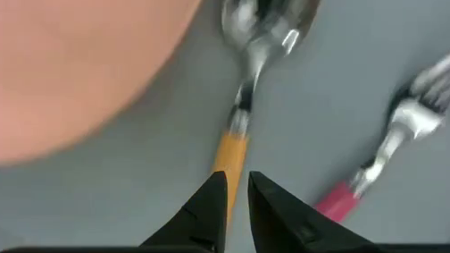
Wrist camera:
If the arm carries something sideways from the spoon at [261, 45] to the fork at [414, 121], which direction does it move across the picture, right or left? Right
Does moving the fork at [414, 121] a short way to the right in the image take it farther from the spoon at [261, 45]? Yes
